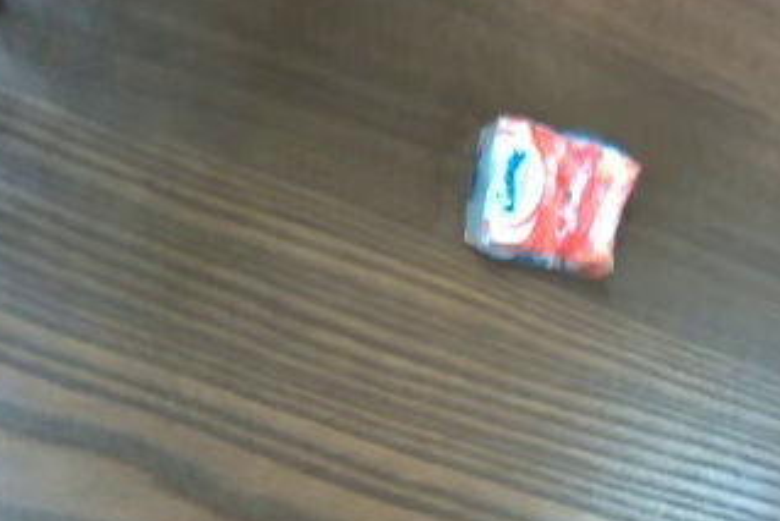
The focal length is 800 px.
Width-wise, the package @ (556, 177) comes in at 65 millimetres.
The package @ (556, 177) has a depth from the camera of 335 millimetres.
